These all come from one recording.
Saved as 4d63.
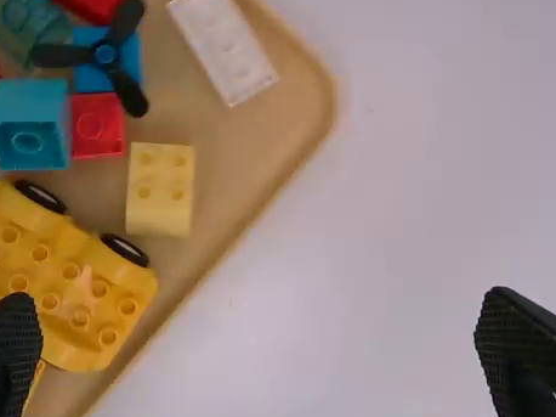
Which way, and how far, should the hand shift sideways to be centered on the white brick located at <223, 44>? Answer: Left: 1.9 cm.
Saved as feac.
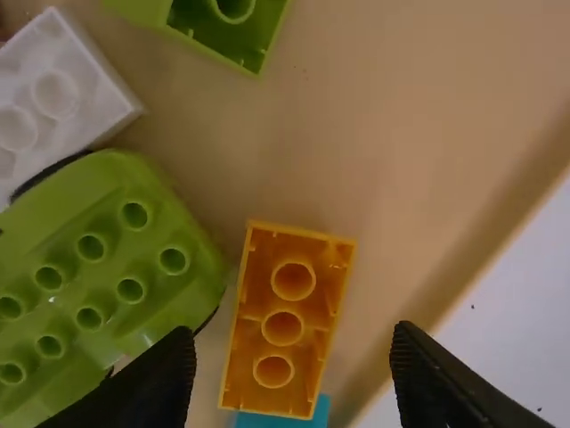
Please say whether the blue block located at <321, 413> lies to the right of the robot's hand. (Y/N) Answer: Y.
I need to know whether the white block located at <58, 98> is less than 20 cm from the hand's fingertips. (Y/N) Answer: Y.
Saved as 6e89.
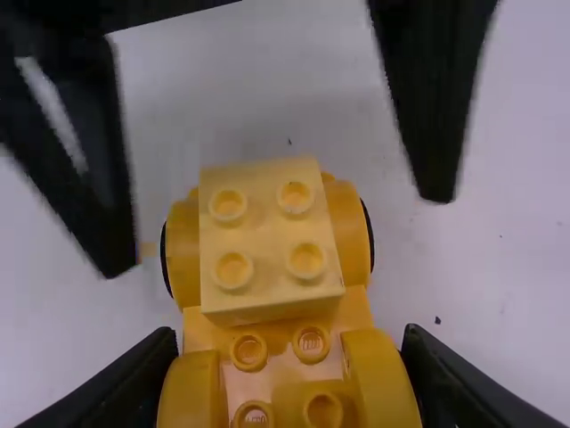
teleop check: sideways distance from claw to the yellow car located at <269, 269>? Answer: Left: 0.4 cm.
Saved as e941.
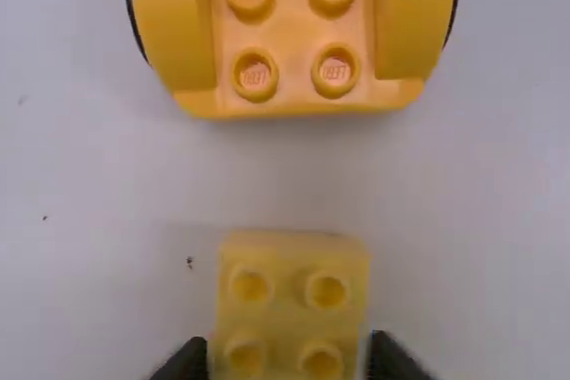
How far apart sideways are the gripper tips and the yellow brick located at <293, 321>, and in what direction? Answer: Right: 0.1 cm.
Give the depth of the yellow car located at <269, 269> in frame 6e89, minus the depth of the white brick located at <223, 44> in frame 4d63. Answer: -17.5 cm.
